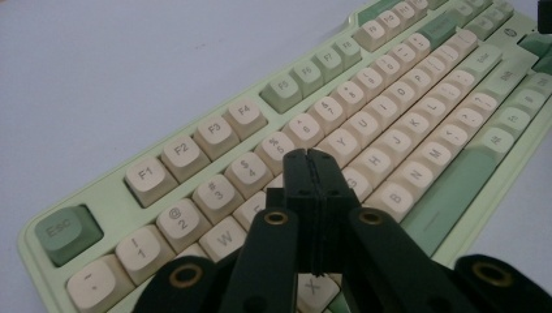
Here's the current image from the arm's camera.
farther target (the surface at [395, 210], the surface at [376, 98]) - The surface at [376, 98].
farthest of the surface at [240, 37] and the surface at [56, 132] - The surface at [240, 37].
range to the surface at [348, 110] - 0.16 metres.
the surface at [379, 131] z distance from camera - 0.16 metres.
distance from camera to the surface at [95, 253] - 0.12 metres.
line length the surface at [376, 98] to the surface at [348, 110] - 0.02 metres.
